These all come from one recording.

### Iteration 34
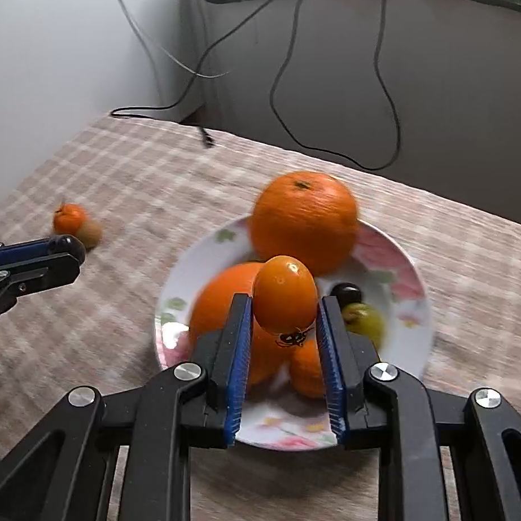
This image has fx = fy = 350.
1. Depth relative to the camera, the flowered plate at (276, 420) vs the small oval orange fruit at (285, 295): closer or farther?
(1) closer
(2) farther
(2) farther
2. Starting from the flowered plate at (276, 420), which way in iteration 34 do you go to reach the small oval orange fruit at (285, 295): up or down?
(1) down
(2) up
(2) up

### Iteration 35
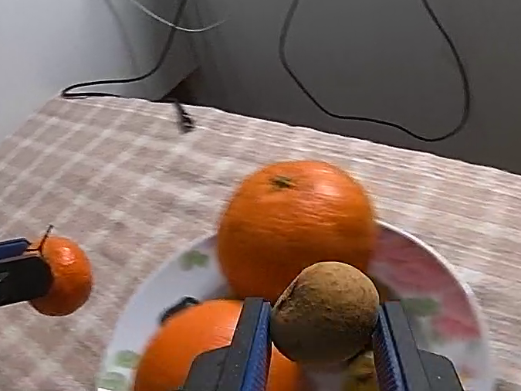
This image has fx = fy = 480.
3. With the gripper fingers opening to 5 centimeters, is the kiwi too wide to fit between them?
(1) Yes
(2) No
(2) No
